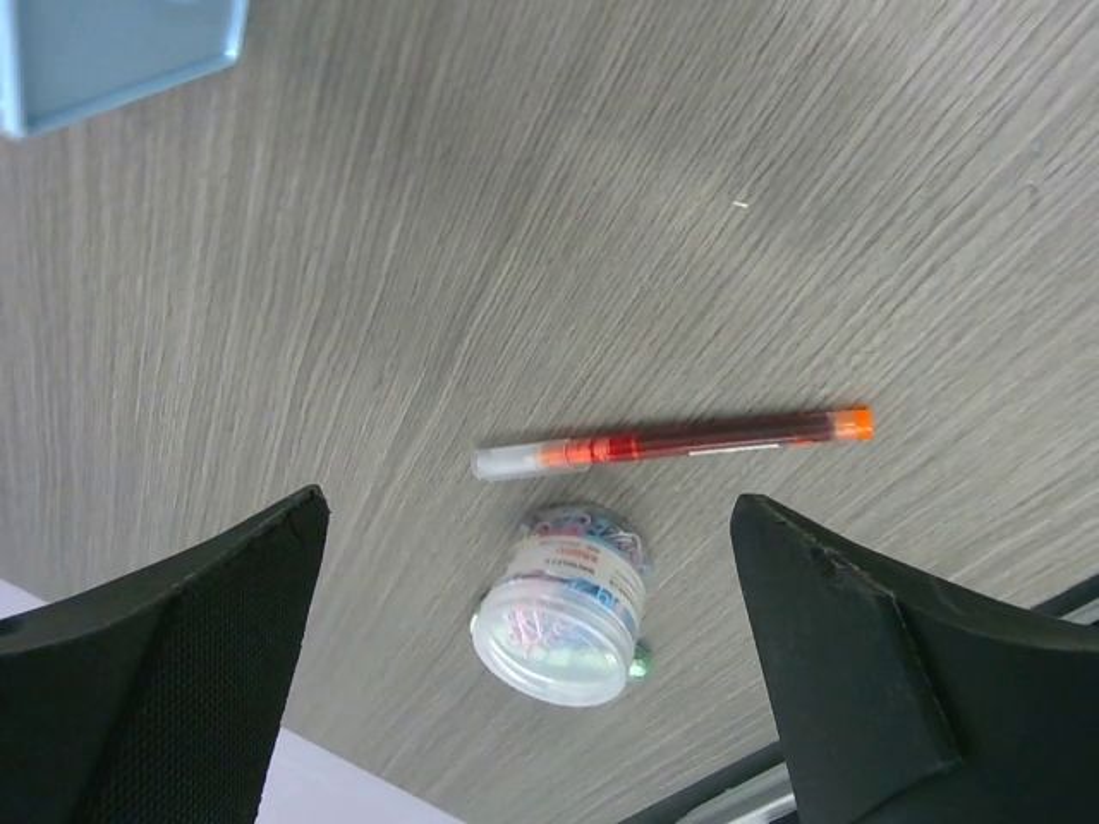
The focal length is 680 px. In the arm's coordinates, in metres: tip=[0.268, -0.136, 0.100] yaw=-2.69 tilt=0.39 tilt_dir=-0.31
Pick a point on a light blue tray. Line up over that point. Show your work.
Light blue tray: pixel (78, 59)
Going straight down, the gripper lands at: (615, 320)
Error right in the image ≈ -0.114 m
Error up in the image ≈ 0.080 m
Image right, in the arm's axes = (cos(yaw), sin(yaw)) = (cos(-2.69), sin(-2.69)) = (-0.900, -0.436)
Image up, in the arm's axes = (-sin(yaw), cos(yaw)) = (0.436, -0.900)
Move = error right × image right + error up × image up = -0.114 × (-0.900, -0.436) + 0.080 × (0.436, -0.900) = (0.137, -0.022) m
Goal = tip + move = (0.268, -0.136) + (0.137, -0.022) = (0.405, -0.158) m
Length of the move = √(0.137² + (-0.022)²) = 0.139 m
Already lined up (within 0.02 m)? 0.139 ≥ 0.02, so no
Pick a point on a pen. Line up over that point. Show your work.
Pen: pixel (845, 424)
Going straight down, the gripper lands at: (615, 320)
Error right in the image ≈ 0.075 m
Error up in the image ≈ -0.023 m
Image right, in the arm's axes = (cos(yaw), sin(yaw)) = (cos(-2.69), sin(-2.69)) = (-0.900, -0.436)
Image up, in the arm's axes = (-sin(yaw), cos(yaw)) = (0.436, -0.900)
Move = error right × image right + error up × image up = 0.075 × (-0.900, -0.436) + (-0.023) × (0.436, -0.900) = (-0.078, -0.012) m
Goal = tip + move = (0.268, -0.136) + (-0.078, -0.012) = (0.190, -0.148) m
Length of the move = √((-0.078)² + (-0.012)²) = 0.079 m
Already lined up (within 0.02 m)? 0.079 ≥ 0.02, so no
